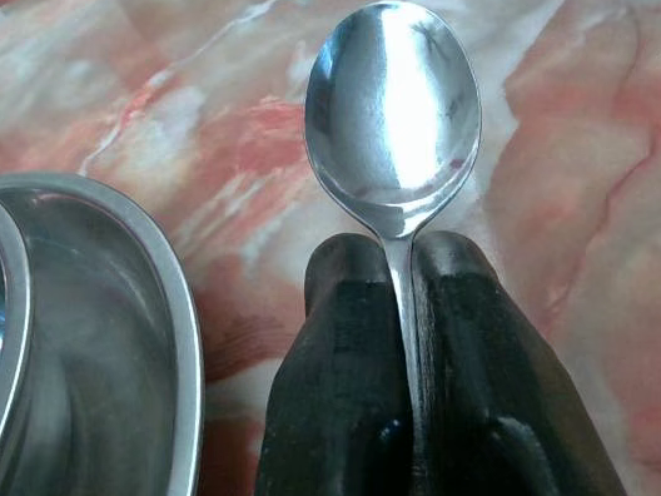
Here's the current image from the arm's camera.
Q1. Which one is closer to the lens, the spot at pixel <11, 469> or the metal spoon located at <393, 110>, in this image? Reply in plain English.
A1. Looking at the spot at pixel <11, 469> and the metal spoon located at <393, 110>, the camera sits closer to the spot at pixel <11, 469>.

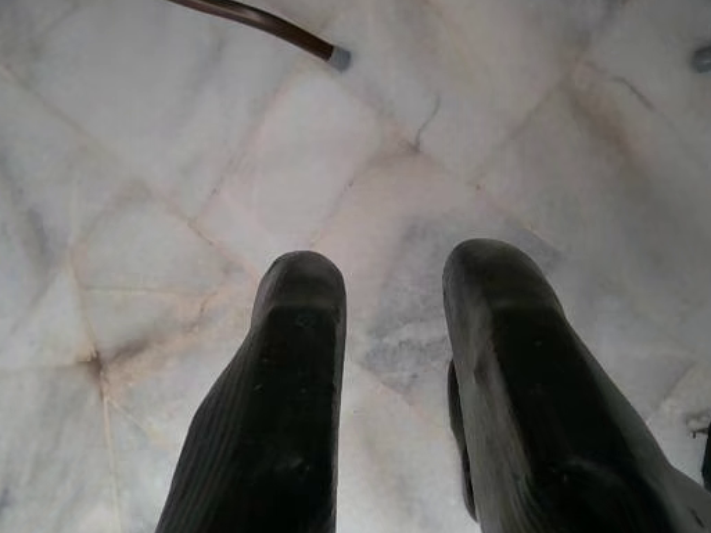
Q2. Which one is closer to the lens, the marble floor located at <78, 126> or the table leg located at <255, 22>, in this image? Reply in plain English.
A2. Looking at the marble floor located at <78, 126> and the table leg located at <255, 22>, the camera sits closer to the table leg.

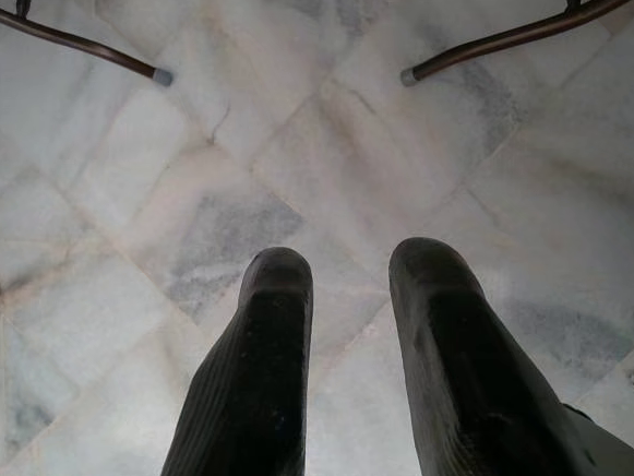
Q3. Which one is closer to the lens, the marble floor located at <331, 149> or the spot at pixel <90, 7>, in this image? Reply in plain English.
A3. Looking at the marble floor located at <331, 149> and the spot at pixel <90, 7>, the camera sits closer to the marble floor located at <331, 149>.

